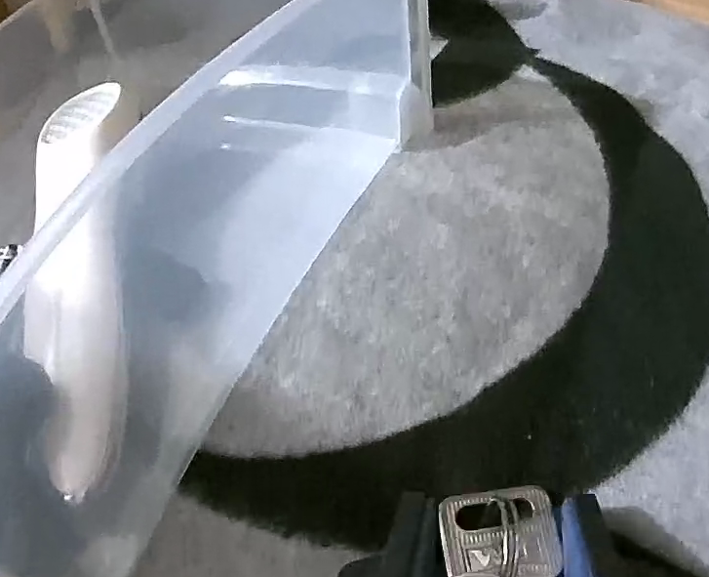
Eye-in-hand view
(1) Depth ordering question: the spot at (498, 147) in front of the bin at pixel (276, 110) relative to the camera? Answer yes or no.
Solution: No.
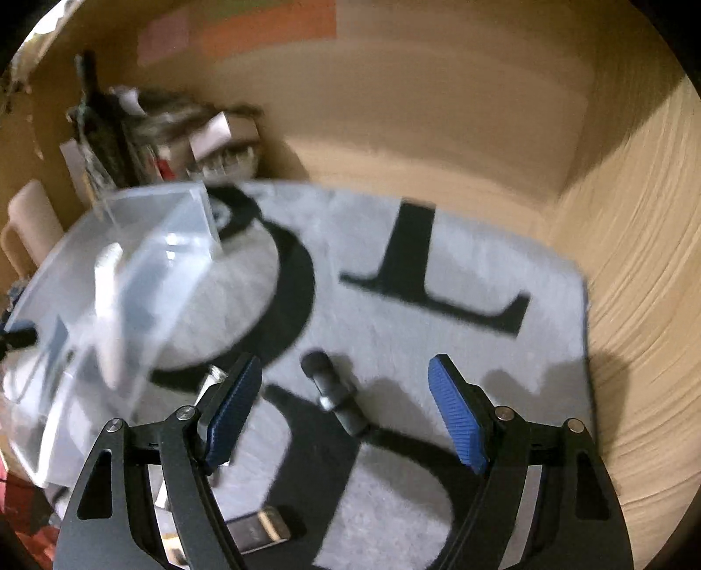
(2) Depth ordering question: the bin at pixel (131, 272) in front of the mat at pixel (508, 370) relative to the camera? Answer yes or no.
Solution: No.
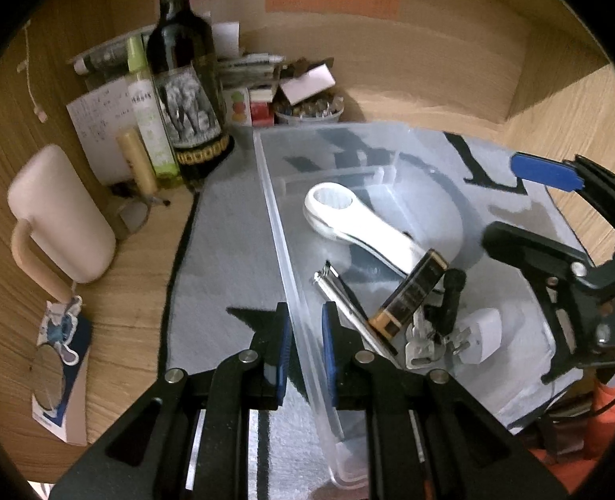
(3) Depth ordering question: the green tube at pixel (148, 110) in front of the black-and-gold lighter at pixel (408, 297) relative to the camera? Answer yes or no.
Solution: No.
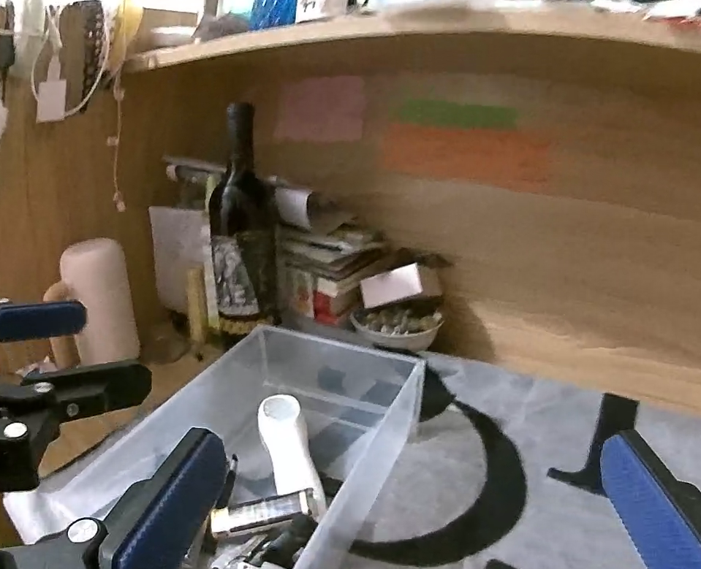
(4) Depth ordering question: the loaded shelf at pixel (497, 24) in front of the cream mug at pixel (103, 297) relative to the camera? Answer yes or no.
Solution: Yes.
